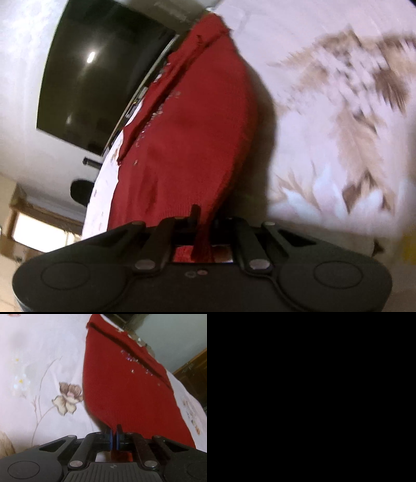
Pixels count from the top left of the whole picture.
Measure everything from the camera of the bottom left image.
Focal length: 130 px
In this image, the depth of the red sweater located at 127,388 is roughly 26.1 cm.
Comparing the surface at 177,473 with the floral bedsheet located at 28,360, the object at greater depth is the floral bedsheet located at 28,360.
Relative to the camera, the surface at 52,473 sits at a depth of 5.2 cm.
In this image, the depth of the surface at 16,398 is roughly 10.8 cm.
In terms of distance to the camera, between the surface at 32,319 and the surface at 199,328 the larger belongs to the surface at 199,328.
